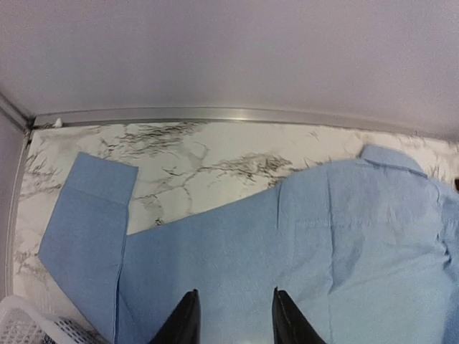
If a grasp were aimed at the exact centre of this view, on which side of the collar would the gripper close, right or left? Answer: left
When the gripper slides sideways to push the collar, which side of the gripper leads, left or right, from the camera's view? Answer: right
